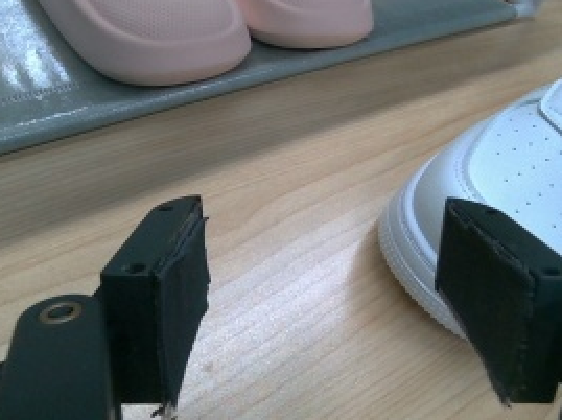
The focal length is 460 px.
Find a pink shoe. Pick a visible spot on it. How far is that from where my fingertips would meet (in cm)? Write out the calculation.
Where the fingertips would meet: pixel (314, 218), depth ~ 10.8 cm
Pink shoe: pixel (155, 34), depth ~ 20.5 cm
Ahead = object depth - fingertip depth = 20.5 - 10.8 = 9.7 cm
Right of the fingertips ~ -6.8 cm
Down from the fingertips ~ -8.8 cm
Distance = sqrt(ahead**2 + right**2 + down**2) = sqrt(9.7**2 + (-6.8)**2 + (-8.8)**2) = 14.8 cm
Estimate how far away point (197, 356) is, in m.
0.16
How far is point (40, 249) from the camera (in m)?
0.17
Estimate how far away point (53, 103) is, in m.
0.20
